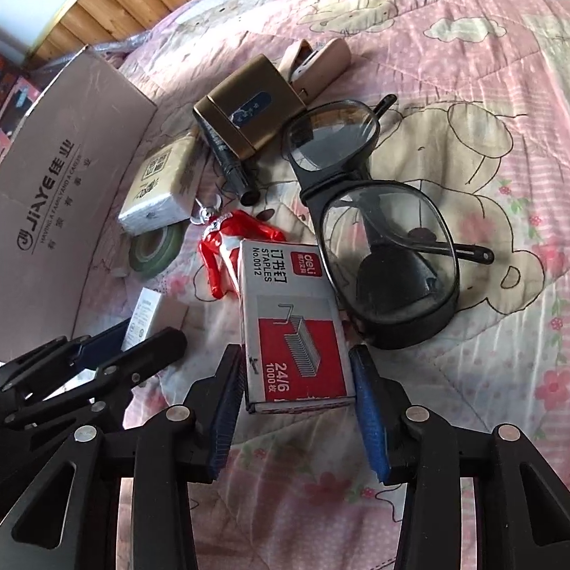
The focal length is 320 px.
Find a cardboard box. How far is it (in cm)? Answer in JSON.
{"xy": [298, 367], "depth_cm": 10.8}
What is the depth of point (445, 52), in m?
0.163
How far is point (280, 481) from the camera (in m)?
0.122
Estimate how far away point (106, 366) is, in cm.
12.9
